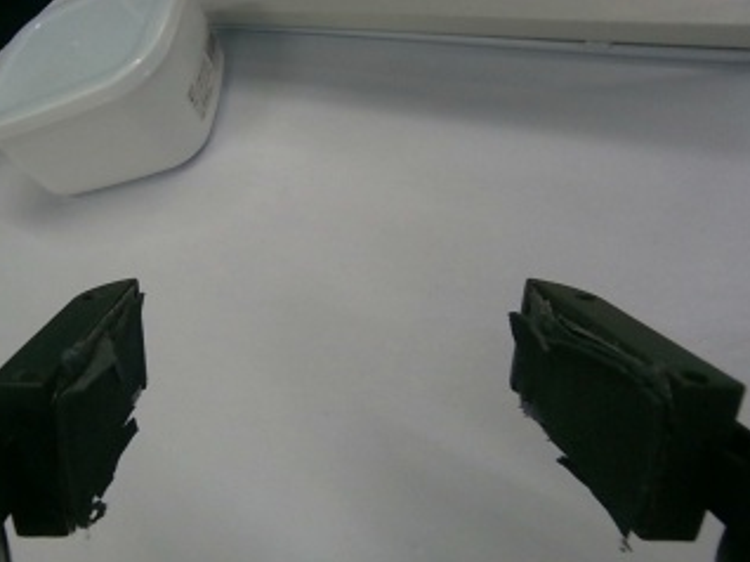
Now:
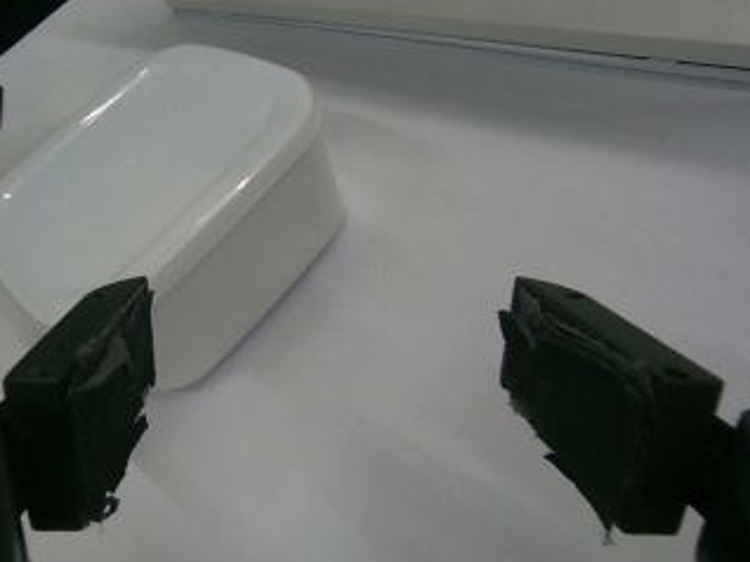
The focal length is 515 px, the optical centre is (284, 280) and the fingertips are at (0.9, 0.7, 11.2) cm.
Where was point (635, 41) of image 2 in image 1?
[571, 25]
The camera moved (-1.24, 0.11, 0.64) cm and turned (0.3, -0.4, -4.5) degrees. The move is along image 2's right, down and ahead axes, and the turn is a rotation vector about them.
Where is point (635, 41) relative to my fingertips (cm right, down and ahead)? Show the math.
Match in image 1: (571, 25)
Lens distortion: small
With the camera's turn undone = (571, 25) rotated by (-0.3, 0.4, 4.5) degrees = (594, 51)
Shift in x = 594 − 635 = -41 px
Pixels from centre = 594 − 284 = 310 px
Depth = (focal length × move right − pixels from centre × move ahead) ÷ shift = (515 × (-1.24) − 310 × 0.64) ÷ (-41) = (-638.6 − 198.4) ÷ (-41) = -837 ÷ (-41) = 20.4 cm
Right of the camera ≈ 14.1 cm
Down from the camera ≈ -9.6 cm
From the fingertips = (right, down, depth) − fingertips = (14.1, -9.6, 20.4) − (0.9, 0.7, 11.2) = (13.2, -10.3, 9.2) cm
Is that point where the fingertips would close? no
